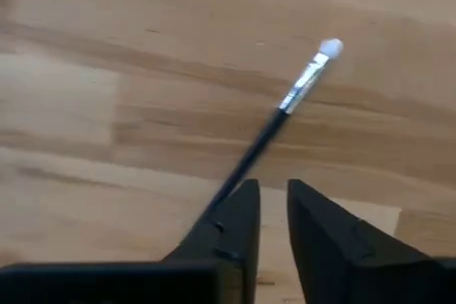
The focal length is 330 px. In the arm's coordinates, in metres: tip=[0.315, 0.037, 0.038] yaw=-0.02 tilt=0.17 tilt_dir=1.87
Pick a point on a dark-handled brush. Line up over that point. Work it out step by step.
Dark-handled brush: at (276, 120)
Going straight down, the gripper lands at: (274, 152)
Offset right in the image: about 0.001 m
Offset up in the image: about 0.015 m
Image right, in the arm's axes = (cos(yaw), sin(yaw)) = (cos(-0.02), sin(-0.02)) = (1.000, -0.020)
Image up, in the arm's axes = (-sin(yaw), cos(yaw)) = (0.020, 1.000)
Move = offset right * image right + offset up * image up = 0.001 * (1.000, -0.020) + 0.015 * (0.020, 1.000) = (0.001, 0.015) m
New position = tip + move = (0.315, 0.037) + (0.001, 0.015) = (0.316, 0.052) m
Distance to move = sqrt(0.001^2 + 0.015^2) = 0.015 m
Lined up to begin with (within 0.02 m)? 0.015 < 0.02, so yes
